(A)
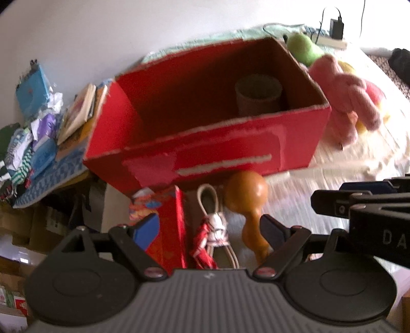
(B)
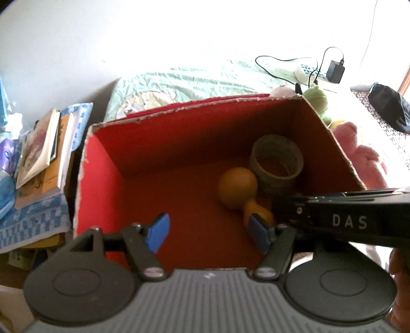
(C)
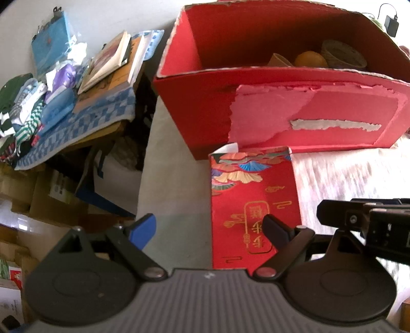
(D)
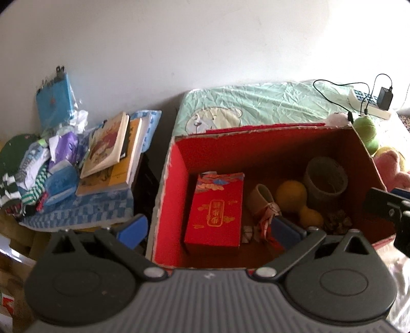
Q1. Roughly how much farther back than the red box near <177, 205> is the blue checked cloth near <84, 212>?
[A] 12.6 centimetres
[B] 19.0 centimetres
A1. A

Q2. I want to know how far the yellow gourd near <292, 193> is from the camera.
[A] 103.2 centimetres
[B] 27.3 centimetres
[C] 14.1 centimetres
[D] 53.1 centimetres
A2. B

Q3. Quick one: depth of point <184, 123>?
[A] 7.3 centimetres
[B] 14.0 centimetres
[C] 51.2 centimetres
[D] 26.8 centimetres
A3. C

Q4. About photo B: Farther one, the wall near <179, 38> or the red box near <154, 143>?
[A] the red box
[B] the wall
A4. B

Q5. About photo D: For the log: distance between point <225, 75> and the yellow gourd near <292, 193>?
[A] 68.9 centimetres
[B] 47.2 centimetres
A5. B

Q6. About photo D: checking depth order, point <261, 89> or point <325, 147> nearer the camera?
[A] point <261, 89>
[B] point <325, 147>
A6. B

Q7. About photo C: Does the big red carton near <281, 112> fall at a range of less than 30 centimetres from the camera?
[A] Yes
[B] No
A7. A

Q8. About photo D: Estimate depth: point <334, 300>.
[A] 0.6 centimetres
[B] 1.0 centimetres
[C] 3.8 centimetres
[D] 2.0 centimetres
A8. C

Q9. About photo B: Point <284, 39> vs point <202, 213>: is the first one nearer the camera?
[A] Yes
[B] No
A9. B

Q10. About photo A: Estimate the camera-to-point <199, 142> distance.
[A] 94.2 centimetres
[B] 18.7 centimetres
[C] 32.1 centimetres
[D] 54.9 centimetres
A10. B

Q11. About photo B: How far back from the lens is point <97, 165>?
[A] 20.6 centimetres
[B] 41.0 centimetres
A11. A

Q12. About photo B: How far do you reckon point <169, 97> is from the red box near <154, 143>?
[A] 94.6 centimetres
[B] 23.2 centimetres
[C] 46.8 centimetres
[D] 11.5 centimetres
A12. B

